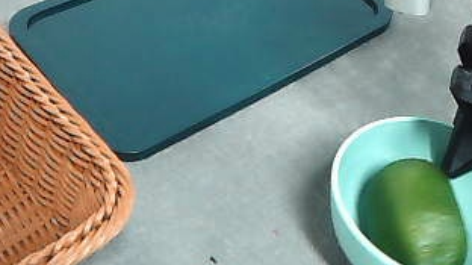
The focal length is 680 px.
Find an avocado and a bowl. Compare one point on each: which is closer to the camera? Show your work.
Avocado: at (415, 217), depth: about 38.5 cm
Bowl: at (392, 264), depth: about 34.8 cm
Comparison: 34.8 < 38.5
Closer: bowl
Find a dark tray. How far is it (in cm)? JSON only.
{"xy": [204, 29], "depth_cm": 51.7}
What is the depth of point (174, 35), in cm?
50.9
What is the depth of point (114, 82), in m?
0.47
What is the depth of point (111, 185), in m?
0.35
